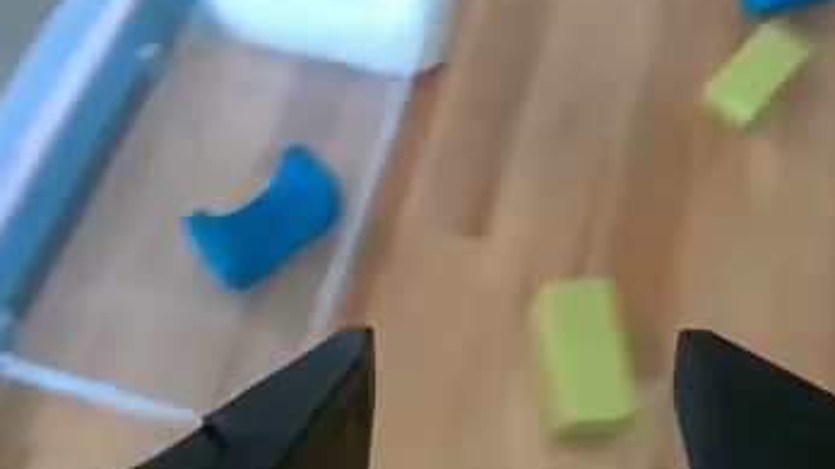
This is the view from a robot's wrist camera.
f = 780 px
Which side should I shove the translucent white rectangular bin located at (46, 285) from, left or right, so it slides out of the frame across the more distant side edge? left
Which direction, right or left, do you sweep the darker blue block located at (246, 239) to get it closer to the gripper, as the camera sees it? right
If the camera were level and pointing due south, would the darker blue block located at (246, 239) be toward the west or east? east
